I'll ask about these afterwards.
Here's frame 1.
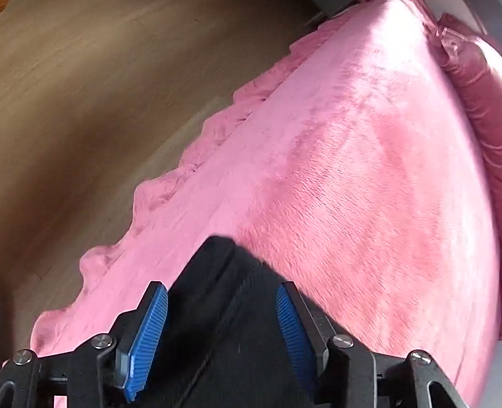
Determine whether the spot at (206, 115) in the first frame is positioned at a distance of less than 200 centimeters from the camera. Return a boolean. true
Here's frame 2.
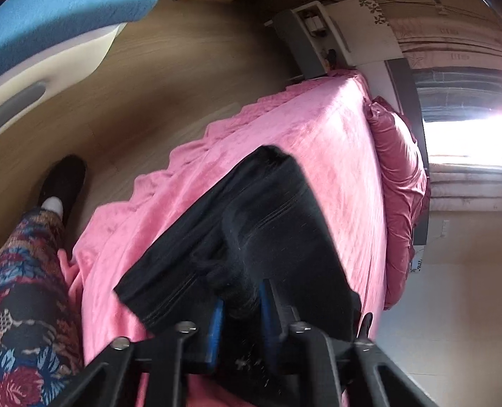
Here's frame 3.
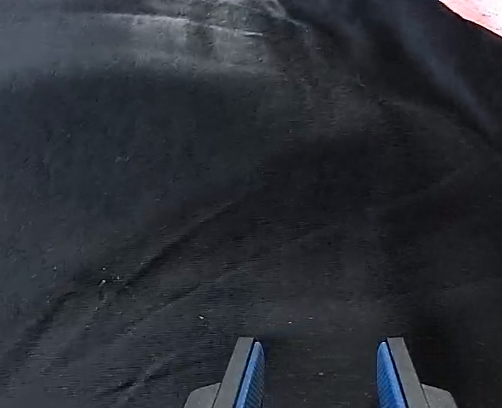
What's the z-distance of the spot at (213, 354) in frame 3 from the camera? 13.5 centimeters.
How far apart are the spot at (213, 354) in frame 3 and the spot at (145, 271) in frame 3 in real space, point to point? That's roughly 3.3 centimeters.
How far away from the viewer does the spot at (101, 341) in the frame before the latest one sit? That's 10.5 centimeters.
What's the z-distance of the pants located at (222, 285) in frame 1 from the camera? Roughly 14.3 centimeters from the viewpoint.
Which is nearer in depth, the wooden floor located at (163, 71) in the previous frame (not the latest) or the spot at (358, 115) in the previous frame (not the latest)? The wooden floor located at (163, 71) in the previous frame (not the latest).
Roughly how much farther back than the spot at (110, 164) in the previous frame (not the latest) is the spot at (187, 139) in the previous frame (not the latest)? 19.2 centimeters more distance.
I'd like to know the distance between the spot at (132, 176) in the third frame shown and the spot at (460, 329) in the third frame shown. ~13.3 centimeters
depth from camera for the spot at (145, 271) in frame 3 It's about 14.1 centimeters away.
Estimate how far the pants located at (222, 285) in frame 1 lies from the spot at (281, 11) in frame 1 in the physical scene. ~114.5 centimeters
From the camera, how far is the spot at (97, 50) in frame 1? Depth: 53.0 centimeters.
